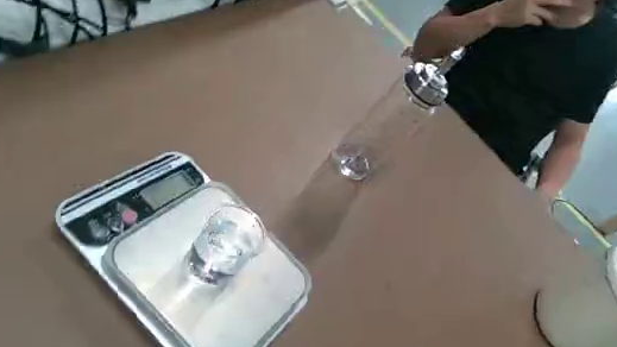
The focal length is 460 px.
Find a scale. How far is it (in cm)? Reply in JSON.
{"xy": [178, 265], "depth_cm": 39.1}
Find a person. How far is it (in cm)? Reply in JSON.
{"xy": [534, 46], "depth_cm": 120.1}
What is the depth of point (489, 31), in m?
1.194
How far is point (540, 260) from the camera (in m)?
0.782
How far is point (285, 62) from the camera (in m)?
0.685
